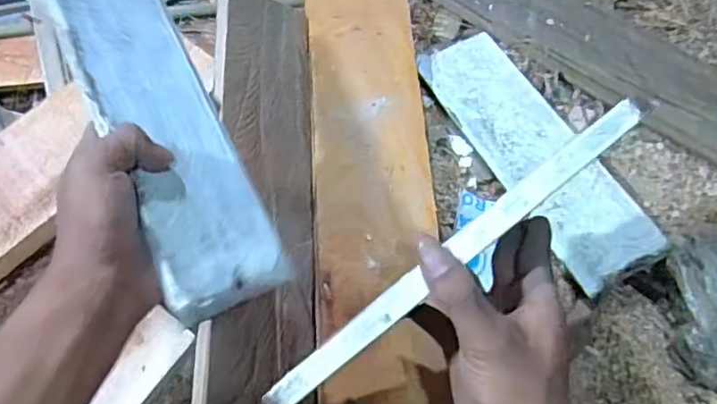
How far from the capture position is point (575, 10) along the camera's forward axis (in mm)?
610

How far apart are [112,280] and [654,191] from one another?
48.6cm

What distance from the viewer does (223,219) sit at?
33.4 centimetres

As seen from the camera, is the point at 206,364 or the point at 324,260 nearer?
the point at 206,364

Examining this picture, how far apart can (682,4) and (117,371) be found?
2.234ft

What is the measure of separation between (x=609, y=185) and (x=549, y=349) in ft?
0.82

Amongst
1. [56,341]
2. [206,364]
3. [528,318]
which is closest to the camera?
[56,341]

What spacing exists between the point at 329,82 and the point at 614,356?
324mm

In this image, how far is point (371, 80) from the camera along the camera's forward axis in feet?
1.77

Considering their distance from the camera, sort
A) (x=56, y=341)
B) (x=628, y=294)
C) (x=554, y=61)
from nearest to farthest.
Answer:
(x=56, y=341) → (x=628, y=294) → (x=554, y=61)

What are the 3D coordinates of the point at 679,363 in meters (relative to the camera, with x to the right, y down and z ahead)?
(0.246, 0.125, 0.507)

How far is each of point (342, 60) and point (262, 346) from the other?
0.27m

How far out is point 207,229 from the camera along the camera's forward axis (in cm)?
32.4

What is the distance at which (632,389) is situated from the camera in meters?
0.49

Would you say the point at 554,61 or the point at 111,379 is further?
the point at 554,61

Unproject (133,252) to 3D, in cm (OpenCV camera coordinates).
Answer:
(-11.8, 2.7, 28.9)

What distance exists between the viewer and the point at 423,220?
503 millimetres

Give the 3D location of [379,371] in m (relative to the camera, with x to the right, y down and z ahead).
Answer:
(0.013, 0.128, 0.454)

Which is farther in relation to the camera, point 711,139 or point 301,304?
point 711,139

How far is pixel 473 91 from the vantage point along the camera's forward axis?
573 mm

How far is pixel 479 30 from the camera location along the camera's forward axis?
23.91 inches

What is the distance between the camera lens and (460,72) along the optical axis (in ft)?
1.91

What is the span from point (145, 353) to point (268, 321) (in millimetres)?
99
